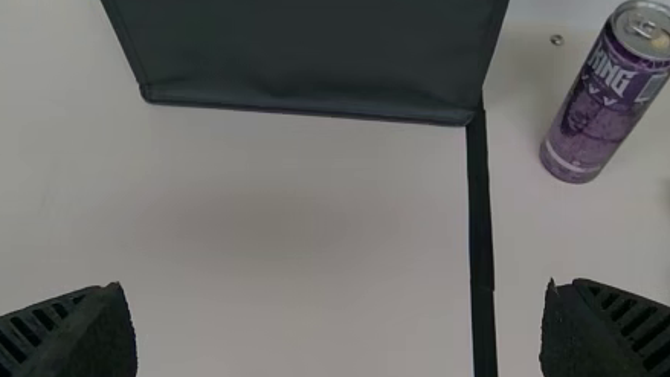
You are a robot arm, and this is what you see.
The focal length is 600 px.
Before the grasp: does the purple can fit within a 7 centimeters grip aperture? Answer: yep
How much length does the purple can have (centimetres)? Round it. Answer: Maybe 15 centimeters.
